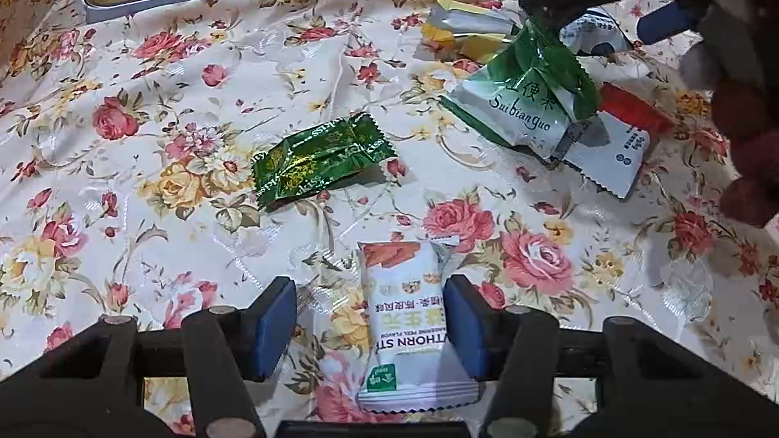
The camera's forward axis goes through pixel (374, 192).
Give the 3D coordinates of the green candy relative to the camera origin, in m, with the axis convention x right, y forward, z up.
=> (-0.019, 0.185, 0.006)
